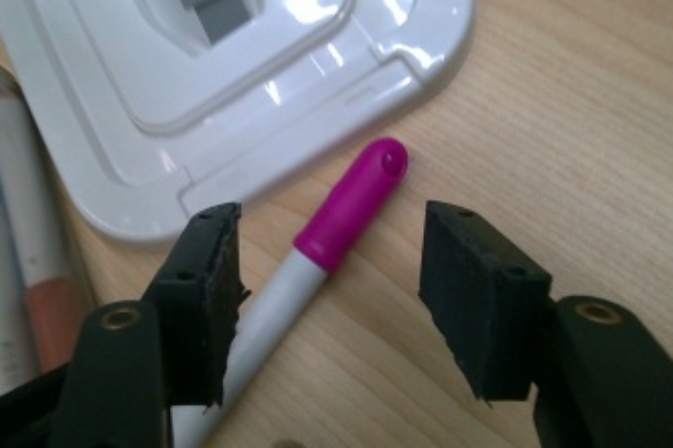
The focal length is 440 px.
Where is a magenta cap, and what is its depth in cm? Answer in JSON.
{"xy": [357, 197], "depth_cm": 14.0}
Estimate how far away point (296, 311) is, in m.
0.143
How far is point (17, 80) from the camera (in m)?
0.188
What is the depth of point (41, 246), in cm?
15.7
